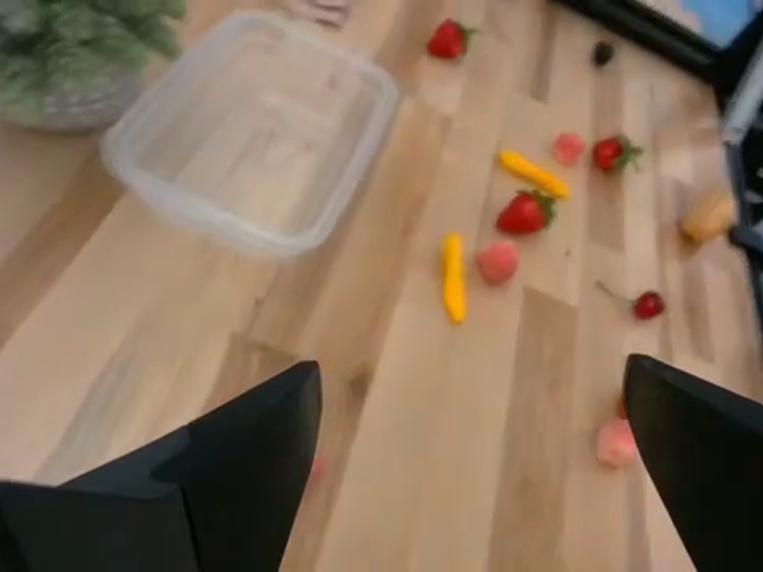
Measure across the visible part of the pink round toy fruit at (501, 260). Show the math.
Physical size ≈ 2.9 cm
Opposite edges: (480, 272), (517, 253)
Size in the image = √((517 - 480)² + (272 - 253)²) = 42 px
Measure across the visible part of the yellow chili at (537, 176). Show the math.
Physical size ≈ 6.9 cm
Opposite edges: (500, 153), (568, 195)
Size in the image = √((568 - 500)² + (195 - 153)²) = 80 px
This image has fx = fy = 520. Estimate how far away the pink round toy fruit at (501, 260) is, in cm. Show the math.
Distance = focal length × physical size / size in the image = 520 × 2.9 / 42 = 35.9 cm
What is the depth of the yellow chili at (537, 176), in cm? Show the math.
Distance = focal length × physical size / size in the image = 520 × 6.9 / 80 = 44.9 cm
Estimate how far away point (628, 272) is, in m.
0.432
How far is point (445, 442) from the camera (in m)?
0.300
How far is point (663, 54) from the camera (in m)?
0.661
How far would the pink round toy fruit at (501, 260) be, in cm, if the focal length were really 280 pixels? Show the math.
Distance = focal length × physical size / size in the image = 280 × 2.9 / 42 = 19.3 cm
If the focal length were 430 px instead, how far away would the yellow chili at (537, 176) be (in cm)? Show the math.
Distance = focal length × physical size / size in the image = 430 × 6.9 / 80 = 37.1 cm
